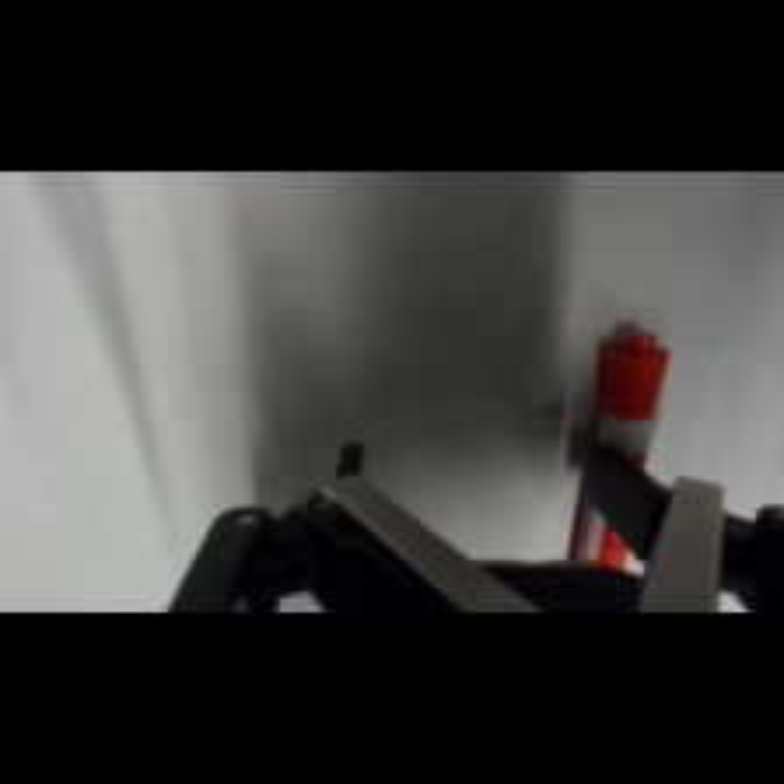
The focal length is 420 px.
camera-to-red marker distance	14 centimetres
